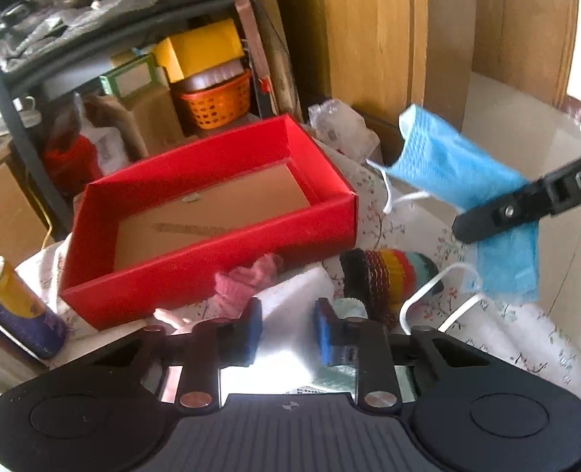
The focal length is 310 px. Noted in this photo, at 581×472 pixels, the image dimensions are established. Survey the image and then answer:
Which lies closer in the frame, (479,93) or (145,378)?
(145,378)

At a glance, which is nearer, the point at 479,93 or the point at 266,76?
the point at 266,76

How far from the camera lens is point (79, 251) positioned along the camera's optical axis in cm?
27.7

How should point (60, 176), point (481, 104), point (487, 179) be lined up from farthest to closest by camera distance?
1. point (481, 104)
2. point (60, 176)
3. point (487, 179)

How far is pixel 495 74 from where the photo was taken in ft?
4.382

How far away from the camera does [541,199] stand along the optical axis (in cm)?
11.1

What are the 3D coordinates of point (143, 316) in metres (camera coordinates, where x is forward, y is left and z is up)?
(0.273, 0.143, -0.078)

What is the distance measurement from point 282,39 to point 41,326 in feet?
2.466

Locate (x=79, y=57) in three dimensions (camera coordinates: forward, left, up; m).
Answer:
(0.426, 0.405, 0.342)

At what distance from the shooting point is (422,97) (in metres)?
0.621

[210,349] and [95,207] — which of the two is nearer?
[210,349]

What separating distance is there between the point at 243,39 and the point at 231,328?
0.794m

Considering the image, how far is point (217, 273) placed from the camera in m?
0.246

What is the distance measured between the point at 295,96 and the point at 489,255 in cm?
75.2

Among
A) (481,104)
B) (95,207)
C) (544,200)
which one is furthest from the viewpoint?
(481,104)

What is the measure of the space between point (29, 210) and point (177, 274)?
0.536 metres

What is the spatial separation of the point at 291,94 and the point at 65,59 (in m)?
0.565

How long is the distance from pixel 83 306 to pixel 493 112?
159.6 cm

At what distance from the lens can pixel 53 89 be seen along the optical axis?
671 millimetres

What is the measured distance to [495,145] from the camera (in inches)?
38.30

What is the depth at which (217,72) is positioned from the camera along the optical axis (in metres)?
0.729

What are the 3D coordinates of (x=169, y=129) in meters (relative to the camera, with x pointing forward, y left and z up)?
(0.744, 0.315, 0.279)

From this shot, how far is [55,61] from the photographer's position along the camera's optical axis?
39.7cm
